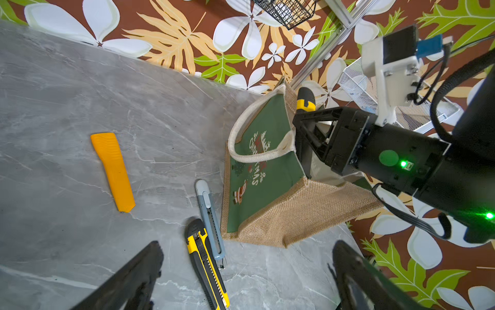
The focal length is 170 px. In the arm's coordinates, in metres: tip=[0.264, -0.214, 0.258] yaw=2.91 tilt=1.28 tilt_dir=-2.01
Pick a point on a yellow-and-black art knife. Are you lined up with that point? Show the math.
Yellow-and-black art knife: pixel (304, 101)
Going straight down, the gripper lands at: (146, 295)
Error right in the picture: about 0.096 m
Error up in the picture: about 0.206 m
Picture right, in the arm's axes = (cos(yaw), sin(yaw)) = (cos(2.91), sin(2.91)) = (-0.973, 0.230)
Picture up, in the arm's axes = (-sin(yaw), cos(yaw)) = (-0.230, -0.973)
Move = error right * picture right + error up * picture up = 0.096 * (-0.973, 0.230) + 0.206 * (-0.230, -0.973) = (-0.141, -0.178) m
Target = tip + move = (0.264, -0.214) + (-0.141, -0.178) = (0.123, -0.392) m
Length of the move = sqrt((-0.141)^2 + (-0.178)^2) = 0.227 m
Lined up (within 0.02 m)? 0.227 >= 0.02, so no
